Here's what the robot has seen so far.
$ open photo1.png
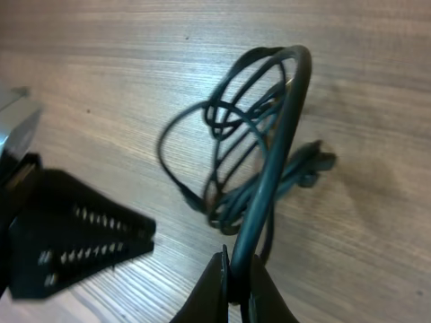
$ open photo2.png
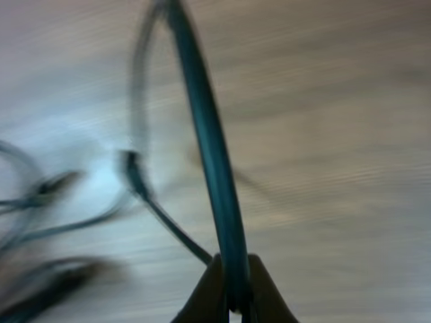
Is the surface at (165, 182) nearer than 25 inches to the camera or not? Yes.
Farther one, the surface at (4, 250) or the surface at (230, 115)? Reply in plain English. The surface at (4, 250).
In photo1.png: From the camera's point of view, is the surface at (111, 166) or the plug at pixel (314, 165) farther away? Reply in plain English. The surface at (111, 166).
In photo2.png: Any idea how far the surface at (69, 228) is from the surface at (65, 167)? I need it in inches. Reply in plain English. ~2.6 inches
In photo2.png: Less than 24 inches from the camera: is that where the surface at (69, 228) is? Yes.
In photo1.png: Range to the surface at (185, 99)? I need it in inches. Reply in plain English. Close to 15.0 inches.
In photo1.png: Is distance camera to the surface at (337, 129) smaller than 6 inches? No.
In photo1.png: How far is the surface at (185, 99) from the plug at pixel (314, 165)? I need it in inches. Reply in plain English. Approximately 7.4 inches.
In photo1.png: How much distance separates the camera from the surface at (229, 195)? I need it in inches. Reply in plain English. It's 13.3 inches away.
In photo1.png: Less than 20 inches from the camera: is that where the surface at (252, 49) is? Yes.
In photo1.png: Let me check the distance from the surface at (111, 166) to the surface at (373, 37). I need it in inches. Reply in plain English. I'd say 14.7 inches.
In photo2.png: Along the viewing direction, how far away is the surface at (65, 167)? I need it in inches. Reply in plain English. 12.6 inches from the camera.
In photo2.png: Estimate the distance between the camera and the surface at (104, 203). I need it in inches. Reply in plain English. Estimated at 12.2 inches.
